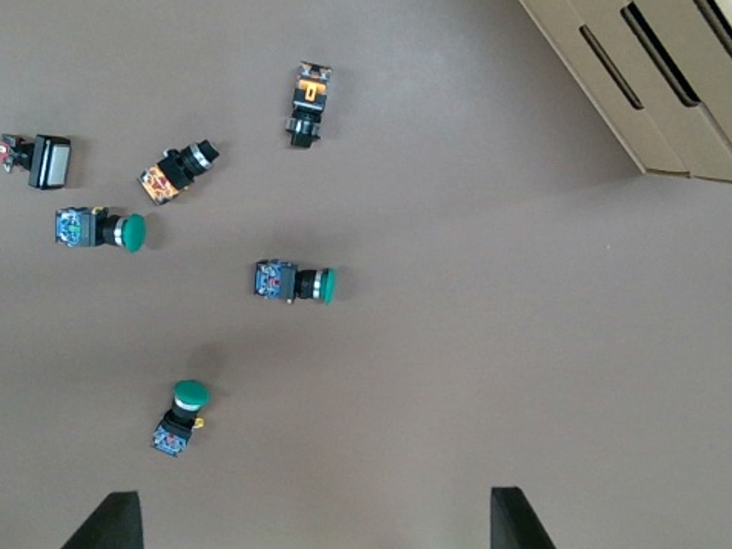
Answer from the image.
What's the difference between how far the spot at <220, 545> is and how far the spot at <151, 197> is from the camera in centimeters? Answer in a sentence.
Compared with the spot at <151, 197>, the spot at <220, 545> is farther from the lens by 12.0 centimeters.
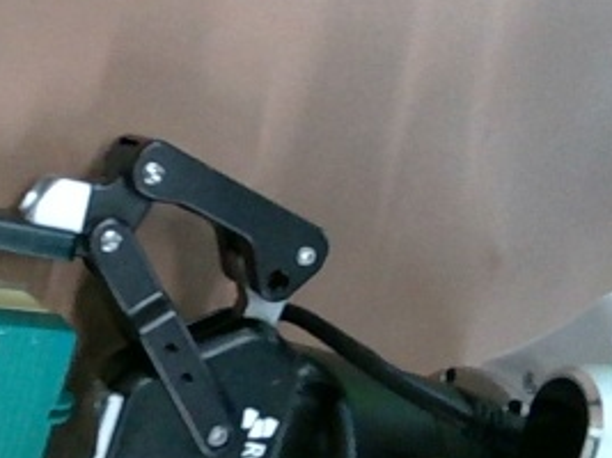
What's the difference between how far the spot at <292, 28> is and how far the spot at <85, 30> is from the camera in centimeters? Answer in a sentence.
Compared with the spot at <85, 30>, the spot at <292, 28> is farther from the lens by 4.9 centimeters.
